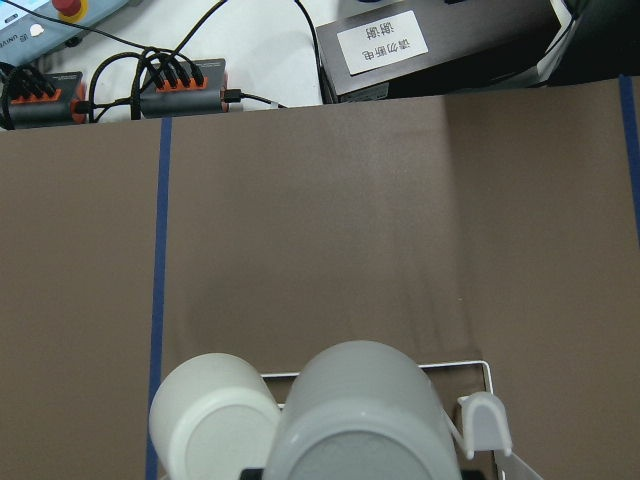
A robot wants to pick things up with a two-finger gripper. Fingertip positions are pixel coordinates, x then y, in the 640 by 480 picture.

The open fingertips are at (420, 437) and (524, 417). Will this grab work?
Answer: Yes

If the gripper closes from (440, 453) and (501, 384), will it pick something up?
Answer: Yes

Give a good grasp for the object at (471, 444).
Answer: [[427, 418], [512, 408]]

